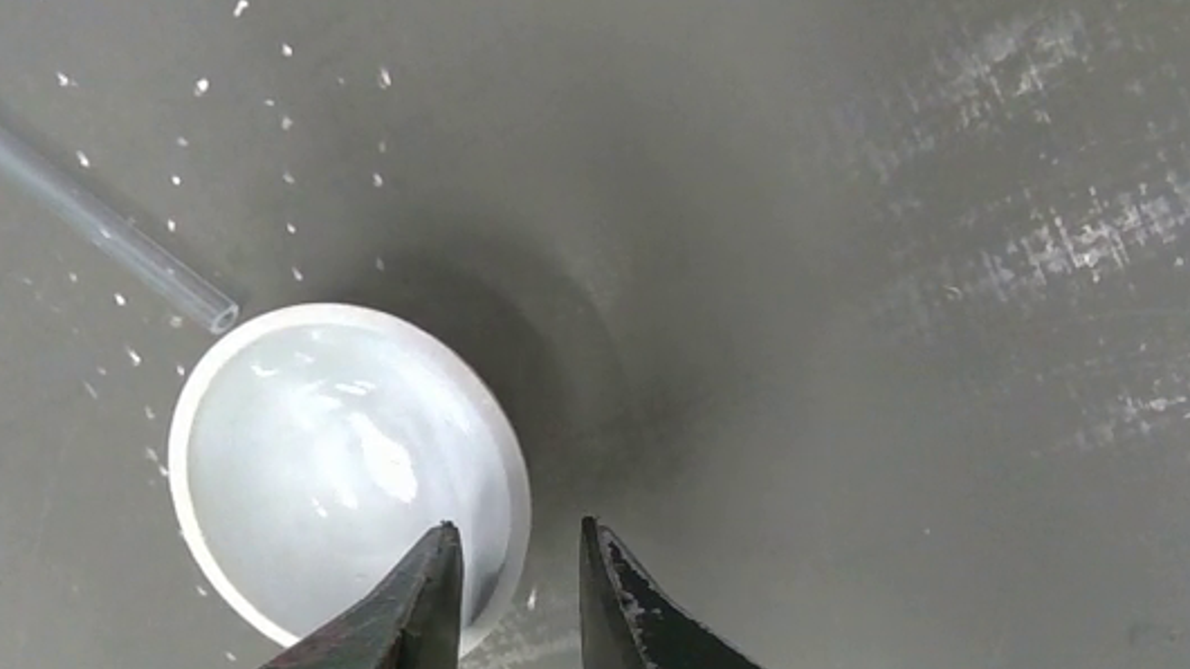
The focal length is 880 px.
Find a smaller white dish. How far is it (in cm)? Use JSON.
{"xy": [331, 432], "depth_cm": 16.0}
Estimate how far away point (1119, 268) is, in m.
0.126
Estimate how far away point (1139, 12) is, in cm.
11.8
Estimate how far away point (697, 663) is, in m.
0.089
